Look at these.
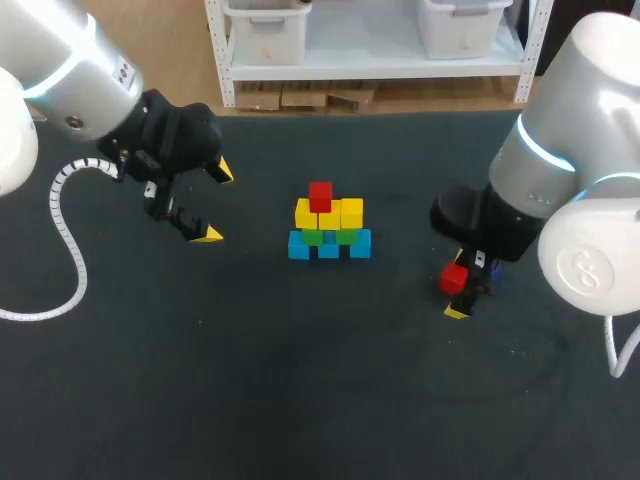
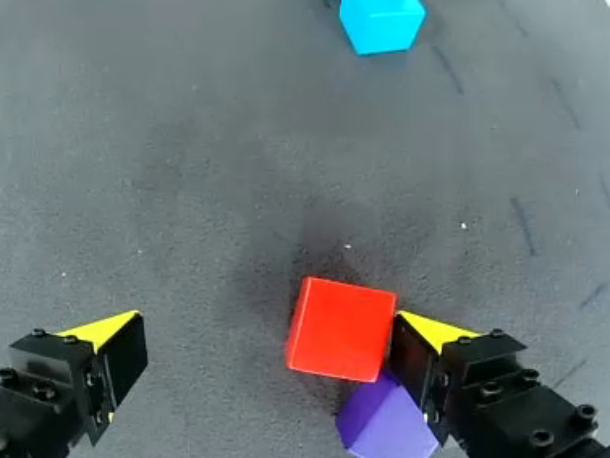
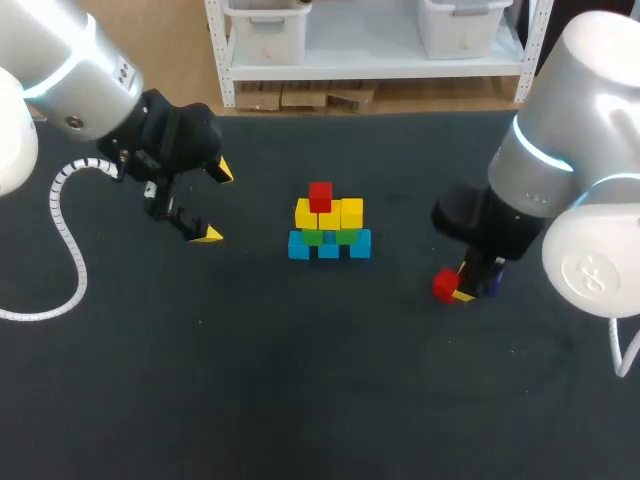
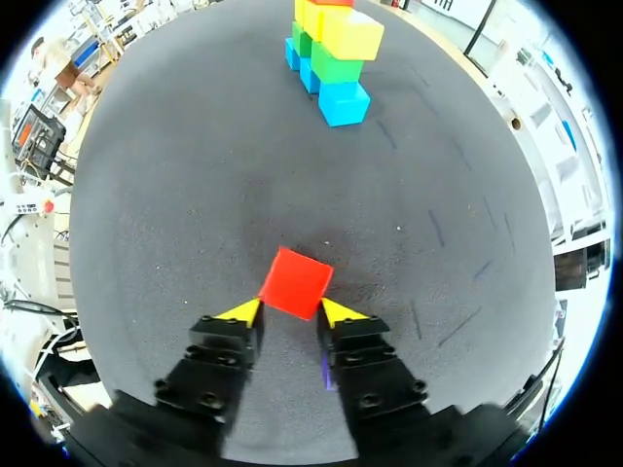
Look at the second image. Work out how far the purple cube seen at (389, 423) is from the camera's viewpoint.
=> 0.098 m.
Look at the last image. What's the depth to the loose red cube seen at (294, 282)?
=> 0.096 m.
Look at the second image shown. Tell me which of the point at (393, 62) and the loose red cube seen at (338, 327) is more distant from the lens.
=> The point at (393, 62).
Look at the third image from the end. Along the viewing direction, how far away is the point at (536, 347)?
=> 0.135 m.
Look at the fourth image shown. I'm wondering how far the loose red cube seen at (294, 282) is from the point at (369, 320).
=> 0.039 m.
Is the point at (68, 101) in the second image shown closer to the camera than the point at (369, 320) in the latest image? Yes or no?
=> No.
